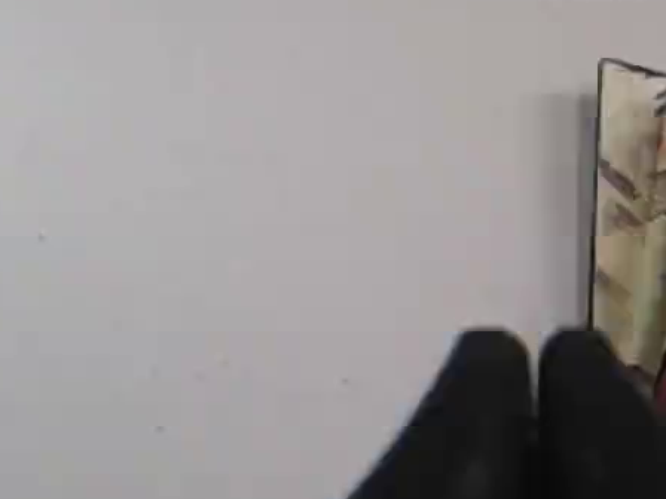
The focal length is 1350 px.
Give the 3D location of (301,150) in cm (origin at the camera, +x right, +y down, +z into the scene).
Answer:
(-1.3, -4.0, 55.0)

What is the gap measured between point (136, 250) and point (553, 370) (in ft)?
1.300

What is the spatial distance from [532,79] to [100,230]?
0.209 m

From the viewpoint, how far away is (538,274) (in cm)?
47.9

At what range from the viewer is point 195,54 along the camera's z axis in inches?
24.44

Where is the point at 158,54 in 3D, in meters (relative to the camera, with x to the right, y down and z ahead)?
(-0.078, -0.088, 0.621)

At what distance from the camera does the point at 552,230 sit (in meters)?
0.501

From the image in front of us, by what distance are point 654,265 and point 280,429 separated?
0.147 m

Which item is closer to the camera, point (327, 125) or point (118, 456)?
point (118, 456)

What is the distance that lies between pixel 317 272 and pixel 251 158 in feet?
0.263

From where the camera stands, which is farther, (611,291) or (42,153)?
(42,153)

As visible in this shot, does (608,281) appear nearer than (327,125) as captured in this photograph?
Yes

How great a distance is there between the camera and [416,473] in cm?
9.1

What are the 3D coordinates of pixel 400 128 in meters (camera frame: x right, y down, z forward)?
(0.028, -0.050, 0.563)

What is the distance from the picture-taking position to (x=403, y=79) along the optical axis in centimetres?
60.2

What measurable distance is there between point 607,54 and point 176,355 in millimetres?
279

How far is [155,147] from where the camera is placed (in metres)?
0.553

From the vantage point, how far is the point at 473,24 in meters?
0.650

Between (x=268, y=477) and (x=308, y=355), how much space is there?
54mm

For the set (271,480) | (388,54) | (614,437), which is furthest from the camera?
(388,54)

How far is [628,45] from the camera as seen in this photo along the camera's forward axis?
631 millimetres

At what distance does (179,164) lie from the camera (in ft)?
1.777

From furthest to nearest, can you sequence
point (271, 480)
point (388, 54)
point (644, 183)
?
point (388, 54) > point (644, 183) > point (271, 480)
